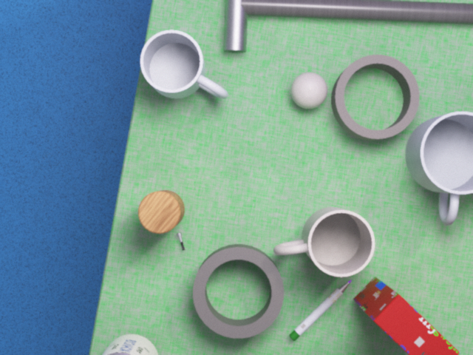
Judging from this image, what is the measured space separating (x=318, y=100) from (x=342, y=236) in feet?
0.542

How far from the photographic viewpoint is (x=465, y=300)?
1.103 m

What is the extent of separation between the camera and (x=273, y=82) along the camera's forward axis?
1.102m

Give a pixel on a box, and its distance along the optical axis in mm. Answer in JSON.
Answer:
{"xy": [401, 321], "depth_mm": 936}

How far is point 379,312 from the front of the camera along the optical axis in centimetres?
94.3

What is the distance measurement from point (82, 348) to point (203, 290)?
0.841 m

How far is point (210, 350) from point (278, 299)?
11.5 centimetres

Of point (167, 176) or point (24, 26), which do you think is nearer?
point (167, 176)

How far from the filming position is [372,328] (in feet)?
3.618

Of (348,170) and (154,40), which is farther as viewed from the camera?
(348,170)

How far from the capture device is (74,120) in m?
1.823

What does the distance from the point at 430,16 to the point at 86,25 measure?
916 mm

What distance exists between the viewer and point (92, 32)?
5.981 ft

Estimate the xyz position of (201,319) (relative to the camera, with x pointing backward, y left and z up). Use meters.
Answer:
(-1.055, 0.040, -0.161)

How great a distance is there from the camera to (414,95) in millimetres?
1054

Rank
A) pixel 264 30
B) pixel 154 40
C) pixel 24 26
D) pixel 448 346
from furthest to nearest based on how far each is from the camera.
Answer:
pixel 24 26 > pixel 264 30 > pixel 154 40 > pixel 448 346

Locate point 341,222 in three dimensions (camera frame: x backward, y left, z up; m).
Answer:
(-1.099, -0.124, -0.053)

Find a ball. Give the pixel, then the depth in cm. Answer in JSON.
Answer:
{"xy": [309, 90], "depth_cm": 105.9}

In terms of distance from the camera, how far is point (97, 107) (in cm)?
182.3
